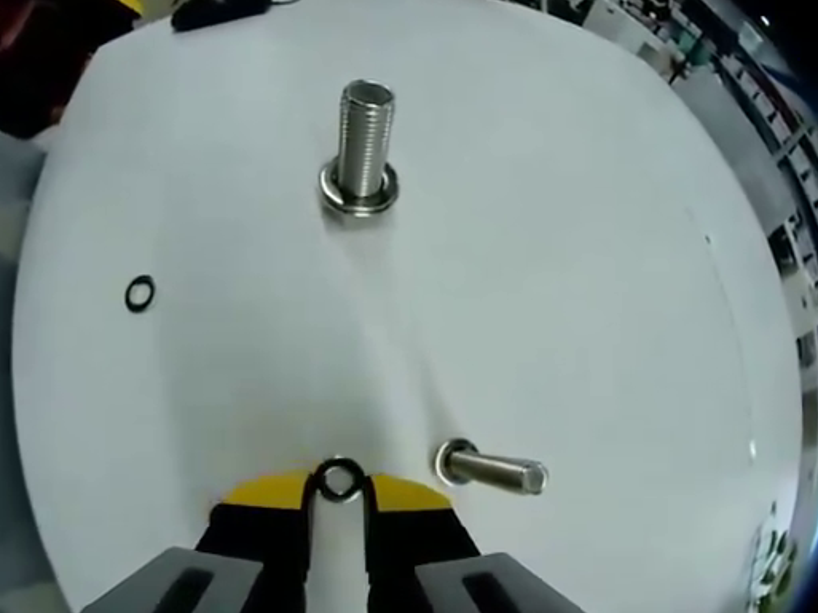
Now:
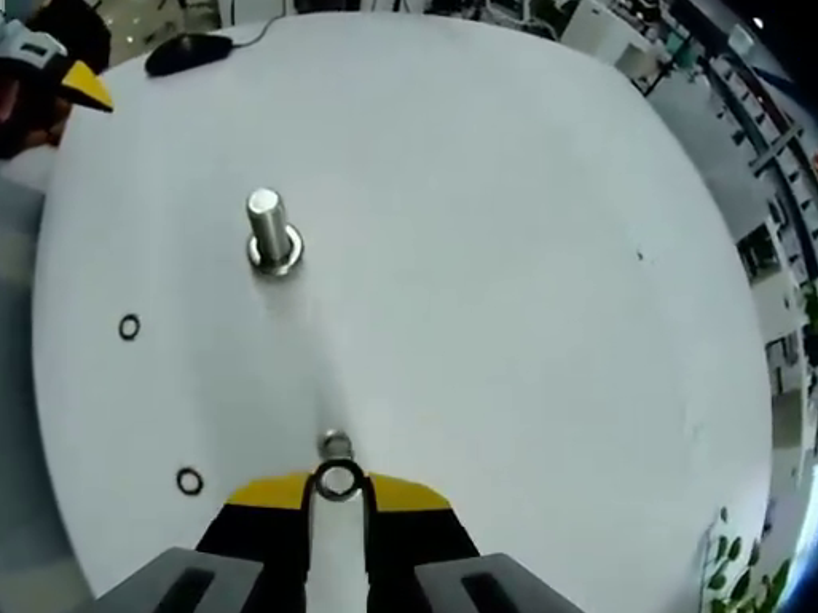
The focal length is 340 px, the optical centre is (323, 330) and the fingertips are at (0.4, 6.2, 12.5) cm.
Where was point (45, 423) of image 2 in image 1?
[20, 412]
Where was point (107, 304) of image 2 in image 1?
[112, 267]
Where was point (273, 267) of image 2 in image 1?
[354, 205]
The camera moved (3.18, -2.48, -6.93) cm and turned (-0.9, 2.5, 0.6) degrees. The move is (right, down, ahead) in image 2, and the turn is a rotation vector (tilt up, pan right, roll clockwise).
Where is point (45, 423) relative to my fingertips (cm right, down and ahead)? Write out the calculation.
Match in image 1: (20, 412)
Lens distortion: too large to triangulate
Depth ~ 18.7 cm
Right of the camera ~ -21.3 cm
Down from the camera ~ 7.2 cm
From the fingertips = (right, down, depth) - fingertips = (-21.3, 7.2, 18.7) - (0.4, 6.2, 12.5) = (-21.7, 1.0, 6.2) cm
Would closing now pinch that exact spot? no
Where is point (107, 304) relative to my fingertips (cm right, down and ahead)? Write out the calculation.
Match in image 1: (112, 267)
Lens distortion: too large to triangulate
Depth ~ 21.2 cm
Right of the camera ~ -15.9 cm
Down from the camera ~ -1.9 cm
From the fingertips = (right, down, depth) - fingertips = (-15.9, -1.9, 21.2) - (0.4, 6.2, 12.5) = (-16.3, -8.1, 8.7) cm
Would closing now pinch that exact spot? no
